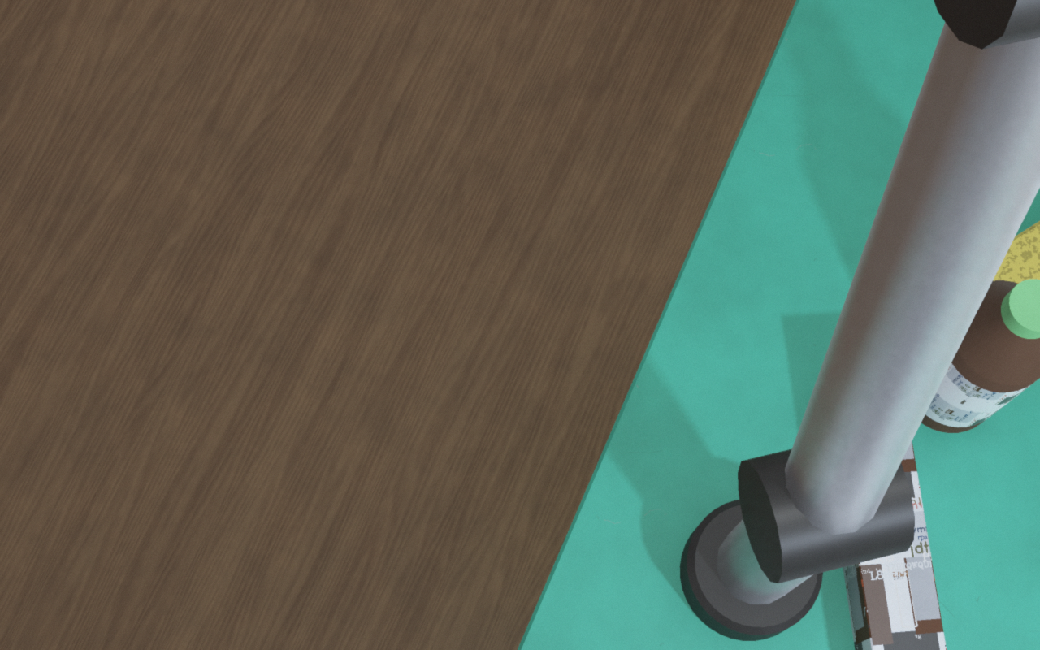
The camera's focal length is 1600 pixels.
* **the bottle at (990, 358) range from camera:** 35 inches.
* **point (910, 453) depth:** 37 inches.
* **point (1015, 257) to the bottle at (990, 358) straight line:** 6 inches.
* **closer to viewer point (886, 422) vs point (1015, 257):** Point (886, 422).
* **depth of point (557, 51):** 80 inches.
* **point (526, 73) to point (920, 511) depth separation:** 42 inches.
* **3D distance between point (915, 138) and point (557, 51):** 61 inches.
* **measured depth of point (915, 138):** 20 inches.
